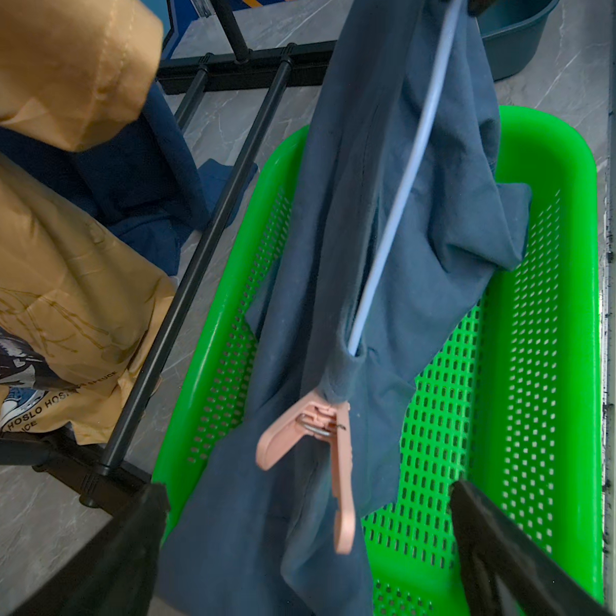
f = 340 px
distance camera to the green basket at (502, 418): 267 mm
